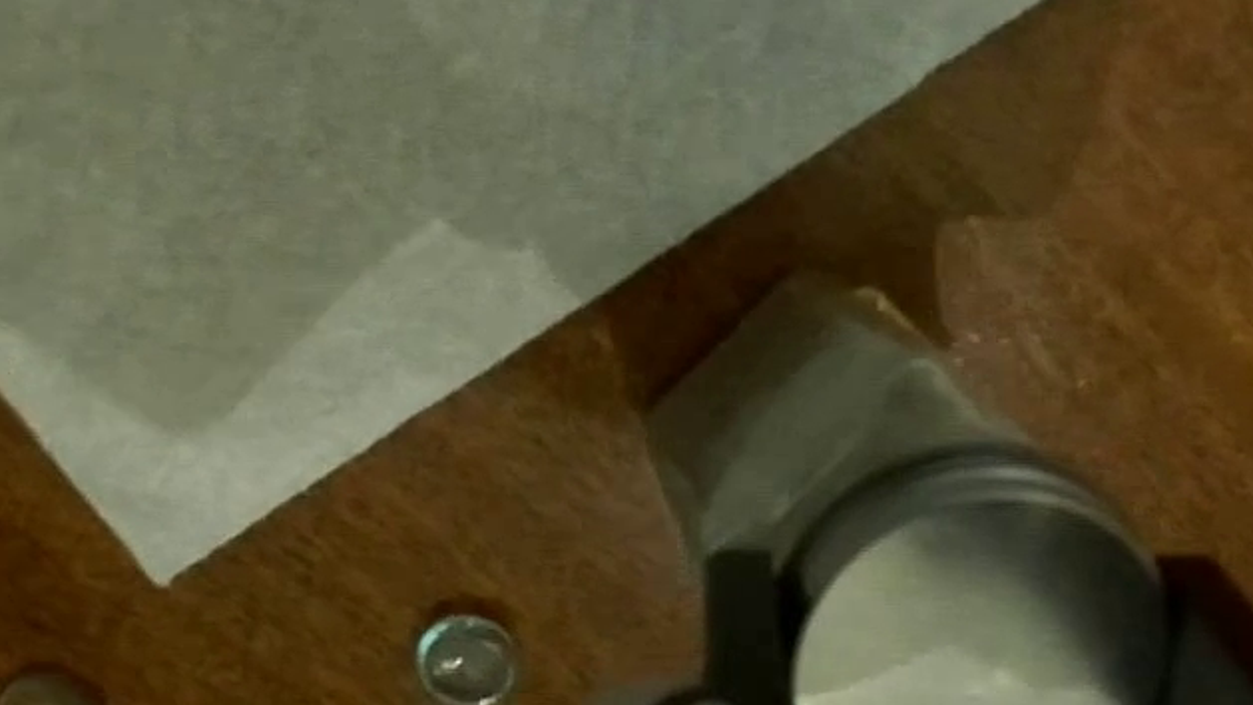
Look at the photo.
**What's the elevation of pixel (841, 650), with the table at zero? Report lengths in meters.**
Its height is 0.109 meters.

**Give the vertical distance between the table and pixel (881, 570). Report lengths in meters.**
Its height is 0.110 meters.

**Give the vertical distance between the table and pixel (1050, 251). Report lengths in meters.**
Its height is 0.000 meters.

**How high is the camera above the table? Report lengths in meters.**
It's 0.248 meters up.

